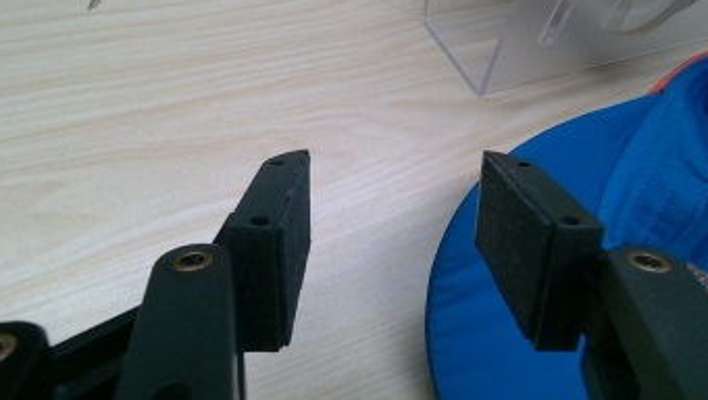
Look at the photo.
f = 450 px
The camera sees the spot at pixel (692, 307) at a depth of 0.062 metres.
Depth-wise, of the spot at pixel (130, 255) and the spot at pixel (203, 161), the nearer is the spot at pixel (130, 255).
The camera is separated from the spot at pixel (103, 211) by 0.178 metres.
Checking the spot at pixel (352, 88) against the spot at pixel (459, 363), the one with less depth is the spot at pixel (459, 363).
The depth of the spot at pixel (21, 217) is 0.174 metres.
